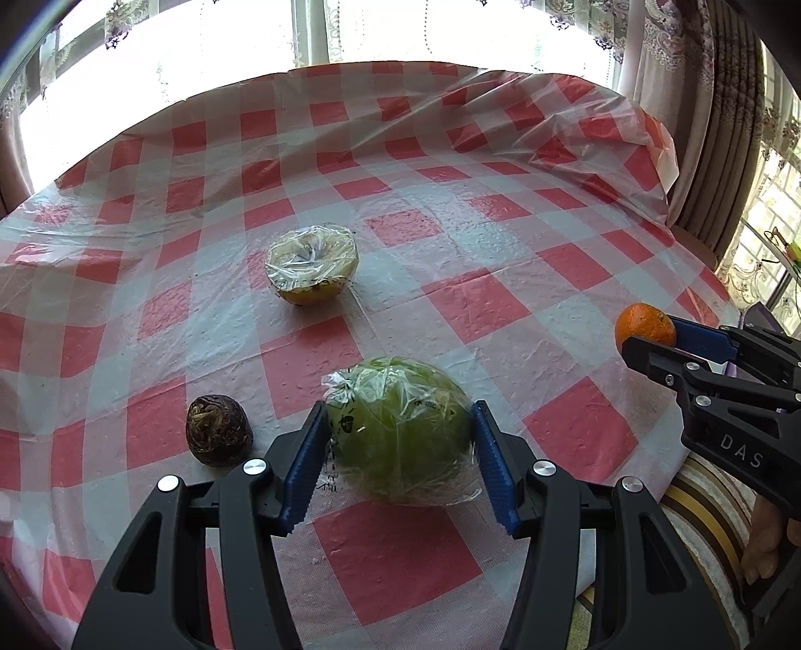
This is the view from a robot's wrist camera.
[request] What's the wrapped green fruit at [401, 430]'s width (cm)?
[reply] 4.8
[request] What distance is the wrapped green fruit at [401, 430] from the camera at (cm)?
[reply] 9.4
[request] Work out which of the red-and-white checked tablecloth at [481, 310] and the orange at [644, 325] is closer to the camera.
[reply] orange
